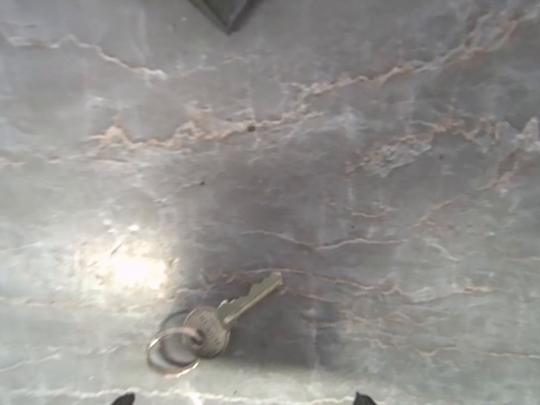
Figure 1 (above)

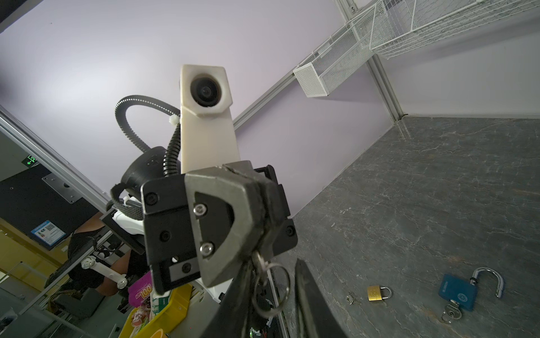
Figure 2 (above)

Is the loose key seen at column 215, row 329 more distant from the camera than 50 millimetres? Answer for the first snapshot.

yes

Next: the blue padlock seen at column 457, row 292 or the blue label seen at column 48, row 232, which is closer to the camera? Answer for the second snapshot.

the blue padlock

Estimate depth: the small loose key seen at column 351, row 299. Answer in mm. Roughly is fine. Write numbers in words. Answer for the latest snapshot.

three hundred ninety-one millimetres

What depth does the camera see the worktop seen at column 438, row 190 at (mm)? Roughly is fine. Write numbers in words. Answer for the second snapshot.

four hundred thirty-nine millimetres

